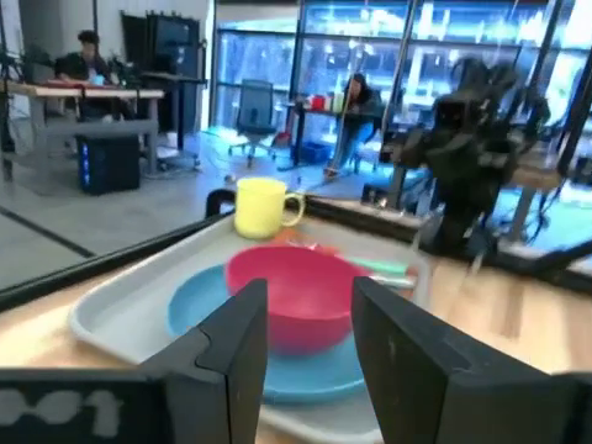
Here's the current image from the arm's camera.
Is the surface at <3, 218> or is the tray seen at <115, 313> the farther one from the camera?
It's the surface at <3, 218>.
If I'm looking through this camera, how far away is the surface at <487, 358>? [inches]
2.5 inches, roughly.
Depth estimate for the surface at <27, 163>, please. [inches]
It's 130.5 inches away.
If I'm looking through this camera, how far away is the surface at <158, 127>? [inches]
156.3 inches or so.
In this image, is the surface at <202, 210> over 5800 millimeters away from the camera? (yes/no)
no
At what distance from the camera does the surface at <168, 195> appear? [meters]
I'd estimate 3.599 meters.
